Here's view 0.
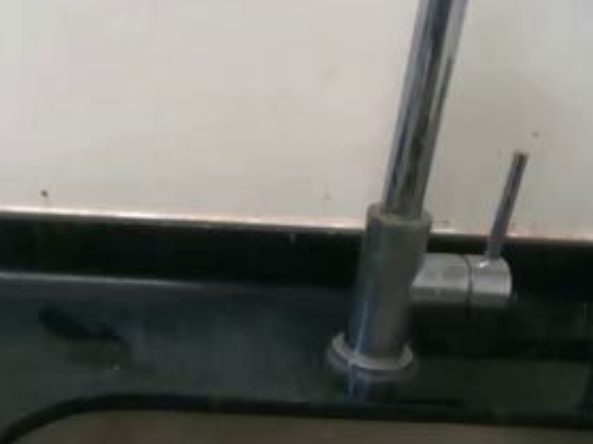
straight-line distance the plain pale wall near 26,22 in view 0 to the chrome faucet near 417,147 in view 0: 26.2 cm
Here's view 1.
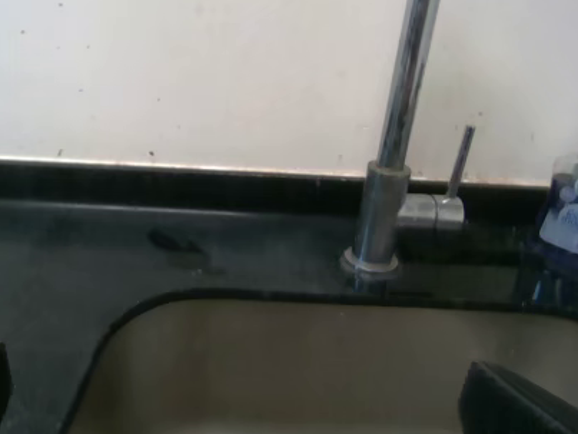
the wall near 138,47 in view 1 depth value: 44.8 cm
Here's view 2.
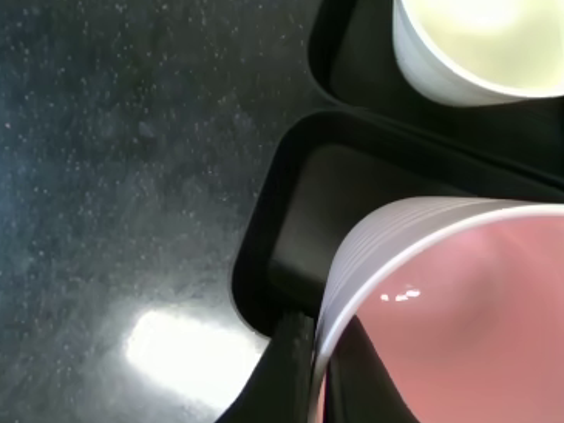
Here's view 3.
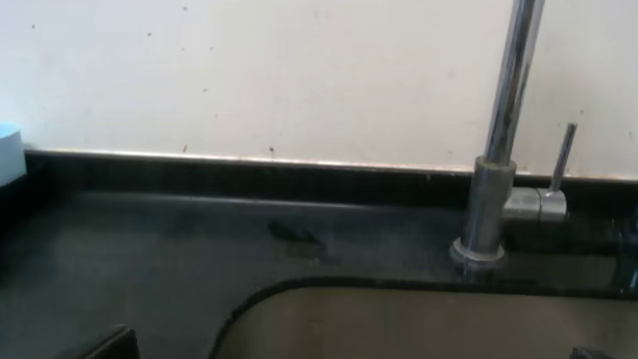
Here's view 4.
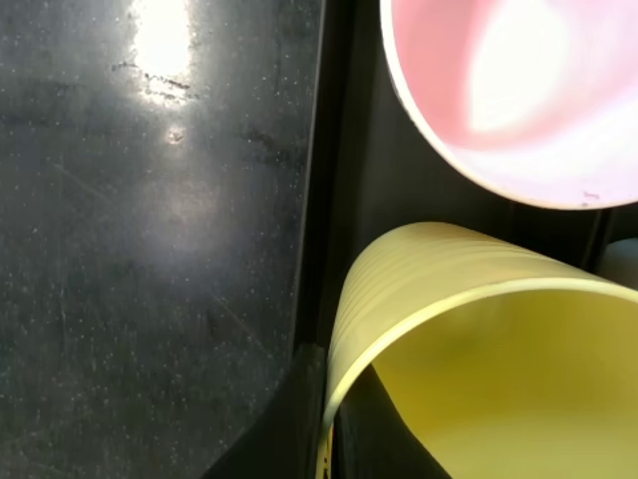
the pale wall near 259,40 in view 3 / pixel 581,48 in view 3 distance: 33.7 cm
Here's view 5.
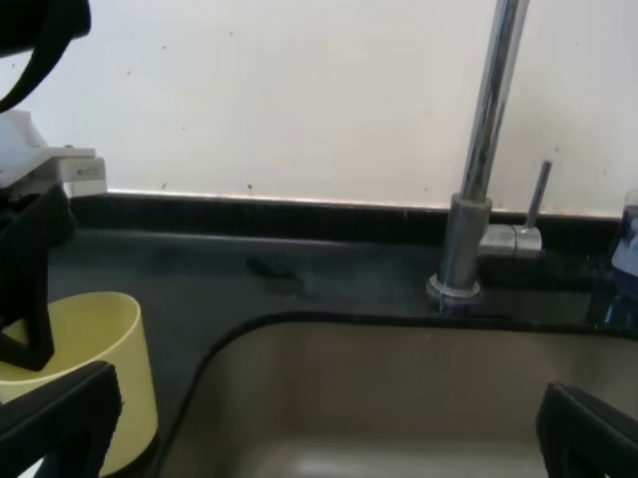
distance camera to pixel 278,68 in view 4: 15.8 cm
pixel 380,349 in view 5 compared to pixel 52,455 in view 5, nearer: Pixel 52,455 in view 5
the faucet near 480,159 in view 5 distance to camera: 37.7 cm
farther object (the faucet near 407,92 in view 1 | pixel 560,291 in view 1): Pixel 560,291 in view 1
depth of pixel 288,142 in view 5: 48.8 cm
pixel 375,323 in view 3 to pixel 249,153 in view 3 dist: 24.4 cm
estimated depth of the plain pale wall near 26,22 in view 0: 44.6 cm
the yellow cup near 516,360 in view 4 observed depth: 13.5 cm
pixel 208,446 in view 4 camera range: 20.2 cm
